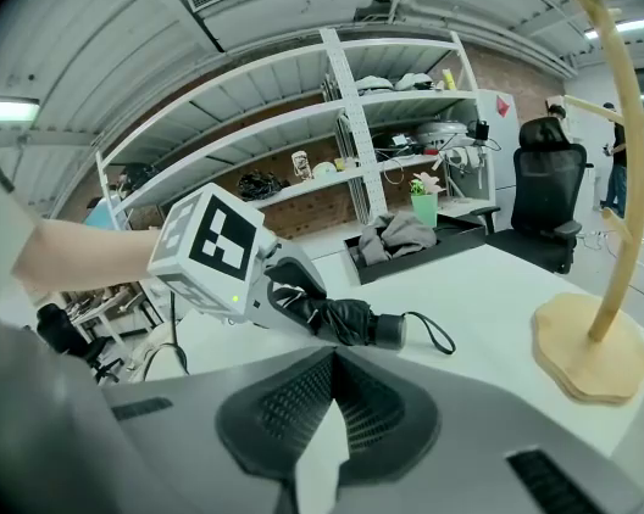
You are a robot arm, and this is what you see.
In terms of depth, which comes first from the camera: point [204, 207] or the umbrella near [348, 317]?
Should be point [204, 207].

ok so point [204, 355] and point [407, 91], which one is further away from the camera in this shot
I think point [407, 91].

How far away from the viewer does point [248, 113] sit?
Looks like 1367 millimeters.

